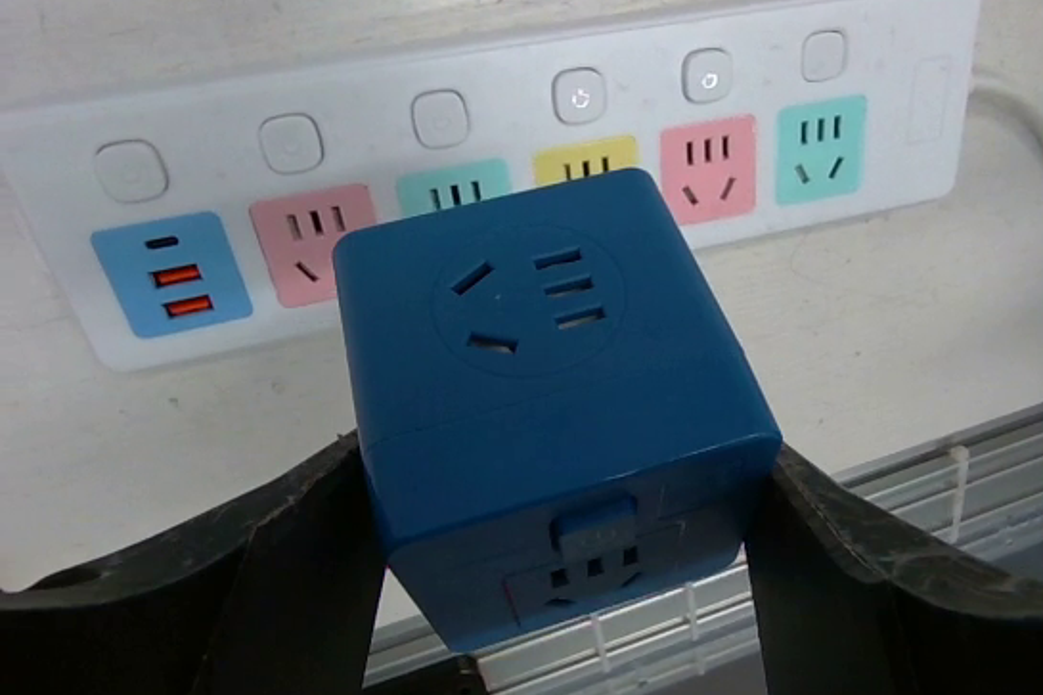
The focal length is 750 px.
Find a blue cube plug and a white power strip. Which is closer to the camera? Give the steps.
Blue cube plug: pixel (567, 429), depth ≈ 10.6 cm
White power strip: pixel (188, 209), depth ≈ 20.9 cm
Compare the depths: 10.6 < 20.9
Closer to the camera: blue cube plug
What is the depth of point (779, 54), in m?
0.239
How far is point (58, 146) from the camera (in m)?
0.192
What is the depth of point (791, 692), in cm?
10.3
